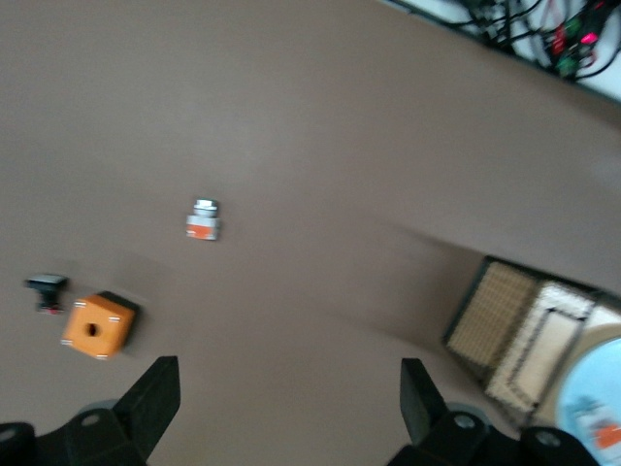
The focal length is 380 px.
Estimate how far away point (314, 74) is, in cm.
58.1
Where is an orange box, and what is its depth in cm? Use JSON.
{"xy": [98, 327], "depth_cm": 57.3}
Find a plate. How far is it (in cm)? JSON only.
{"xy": [587, 402], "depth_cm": 42.9}
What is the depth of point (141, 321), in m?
0.629
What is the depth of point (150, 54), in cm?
59.3
